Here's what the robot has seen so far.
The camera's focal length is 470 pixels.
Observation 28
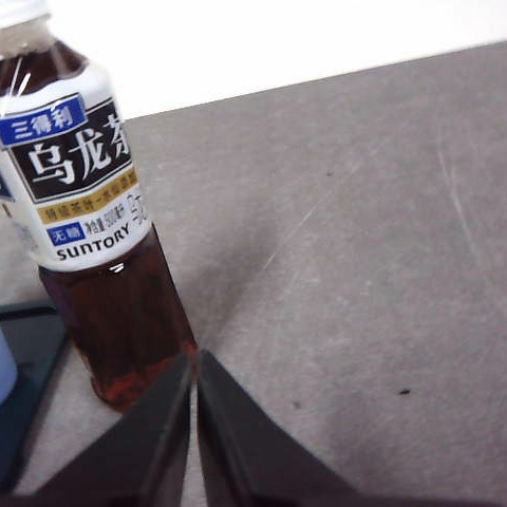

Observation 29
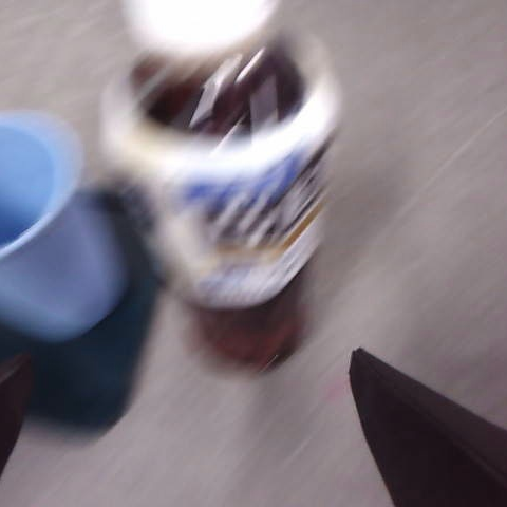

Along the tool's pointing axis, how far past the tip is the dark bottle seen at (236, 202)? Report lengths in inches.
0.5

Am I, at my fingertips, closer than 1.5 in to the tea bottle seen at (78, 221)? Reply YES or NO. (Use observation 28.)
NO

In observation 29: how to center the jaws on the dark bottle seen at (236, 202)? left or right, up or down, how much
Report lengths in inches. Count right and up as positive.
(0.4, 1.6)

